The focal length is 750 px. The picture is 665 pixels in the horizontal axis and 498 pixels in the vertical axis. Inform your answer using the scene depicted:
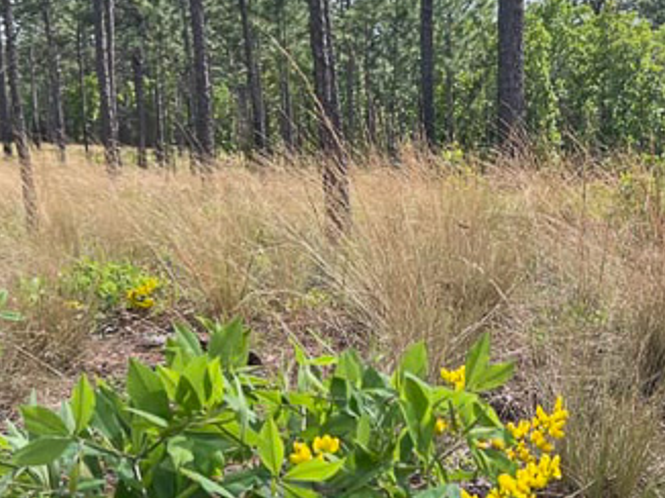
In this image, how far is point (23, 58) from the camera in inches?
1593

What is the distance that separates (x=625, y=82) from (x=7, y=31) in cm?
1961

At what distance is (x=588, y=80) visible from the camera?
2540cm

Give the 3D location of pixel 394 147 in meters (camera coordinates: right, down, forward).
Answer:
(0.44, -0.68, 5.13)

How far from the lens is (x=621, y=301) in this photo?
97.7 inches

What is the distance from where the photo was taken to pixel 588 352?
223 cm

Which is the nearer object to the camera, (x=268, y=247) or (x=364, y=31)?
(x=268, y=247)

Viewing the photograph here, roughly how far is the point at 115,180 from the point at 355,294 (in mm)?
3807

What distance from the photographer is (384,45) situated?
87.3ft

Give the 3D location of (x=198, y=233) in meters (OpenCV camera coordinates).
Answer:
(-0.63, -0.07, 3.88)

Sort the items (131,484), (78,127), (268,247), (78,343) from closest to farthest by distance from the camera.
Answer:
(131,484), (78,343), (268,247), (78,127)

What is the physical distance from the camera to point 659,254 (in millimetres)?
2627

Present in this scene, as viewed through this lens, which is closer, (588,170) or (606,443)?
(606,443)

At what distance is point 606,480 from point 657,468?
6.2 inches

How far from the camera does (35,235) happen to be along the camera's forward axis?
4.56 meters

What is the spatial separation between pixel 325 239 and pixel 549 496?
2.24 m

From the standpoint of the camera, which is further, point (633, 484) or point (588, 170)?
point (588, 170)

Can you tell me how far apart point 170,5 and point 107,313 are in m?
21.5

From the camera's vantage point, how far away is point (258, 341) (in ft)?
9.61

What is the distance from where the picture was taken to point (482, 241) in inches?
130

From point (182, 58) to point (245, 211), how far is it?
22.6 metres

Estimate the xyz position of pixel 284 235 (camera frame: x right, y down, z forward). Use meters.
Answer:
(-0.23, -0.06, 3.95)

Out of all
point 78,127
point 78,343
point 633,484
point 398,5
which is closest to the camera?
point 633,484
